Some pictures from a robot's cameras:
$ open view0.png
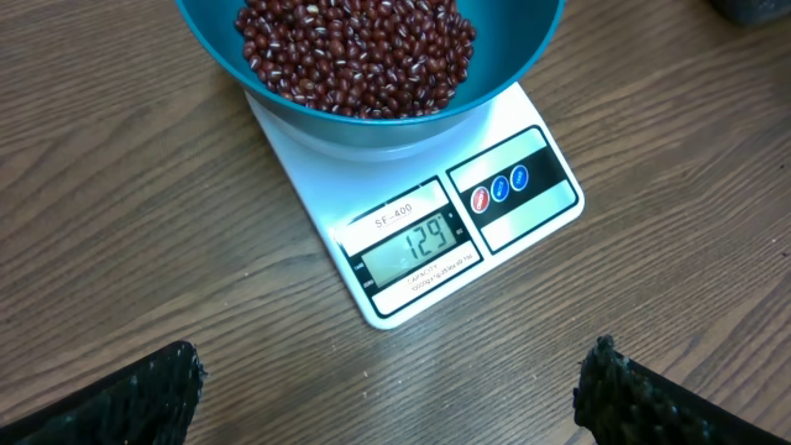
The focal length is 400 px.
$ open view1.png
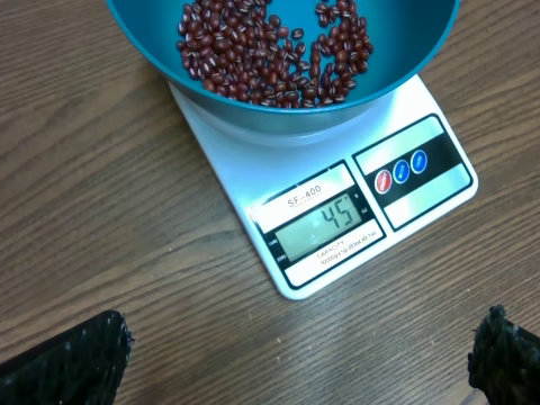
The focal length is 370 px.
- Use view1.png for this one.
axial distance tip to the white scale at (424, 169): 155 mm.
